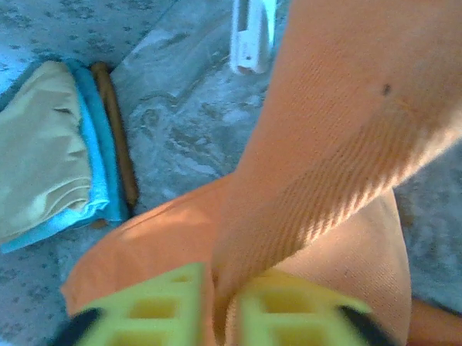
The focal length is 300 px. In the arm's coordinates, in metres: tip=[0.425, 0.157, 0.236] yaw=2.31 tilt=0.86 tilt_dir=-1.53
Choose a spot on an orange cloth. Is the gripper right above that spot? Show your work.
Orange cloth: at (280, 203)
Going straight down, the gripper lands at: (389, 212)
Offset right in the picture ≈ 0.023 m, ignoring height (the point only appears left of the landing spot because of the viewpoint)
Offset up in the picture ≈ 0.022 m
Picture right, in the arm's axes = (cos(yaw), sin(yaw)) = (cos(2.31), sin(2.31)) = (-0.674, 0.739)
Picture up, in the arm's axes = (-sin(yaw), cos(yaw)) = (-0.739, -0.674)
Move = offset right × picture right + offset up × picture up = 0.023 × (-0.674, 0.739) + 0.022 × (-0.739, -0.674) = (-0.032, 0.002) m
Goal = tip + move = (0.425, 0.157) + (-0.032, 0.002) = (0.393, 0.159) m
Length of the move = √((-0.032)² + 0.002²) = 0.032 m
Lined up (within 0.02 m)? 0.032 ≥ 0.02, so no
